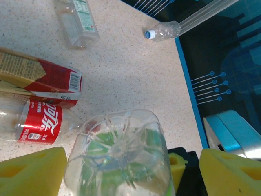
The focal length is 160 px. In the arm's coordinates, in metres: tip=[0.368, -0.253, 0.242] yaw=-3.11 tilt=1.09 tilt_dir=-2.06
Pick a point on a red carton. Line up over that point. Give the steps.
Red carton: pixel (40, 81)
Where the gripper would land: (33, 161)
Error right in the picture ≈ -0.029 m, after correcting for the viewing angle (in raw pixels, the point is right of the landing spot)
Error up in the picture ≈ 0.104 m
Picture right, in the arm's axes = (cos(yaw), sin(yaw)) = (cos(-3.11), sin(-3.11)) = (-1.000, -0.032)
Picture up, in the arm's axes = (-sin(yaw), cos(yaw)) = (0.032, -1.000)
Move = error right × picture right + error up × picture up = -0.029 × (-1.000, -0.032) + 0.104 × (0.032, -1.000) = (0.032, -0.103) m
Target = tip + move = (0.368, -0.253) + (0.032, -0.103) = (0.400, -0.356) m
Length of the move = √(0.032² + (-0.103)²) = 0.108 m
Already lined up (within 0.02 m)? 0.108 ≥ 0.02, so no
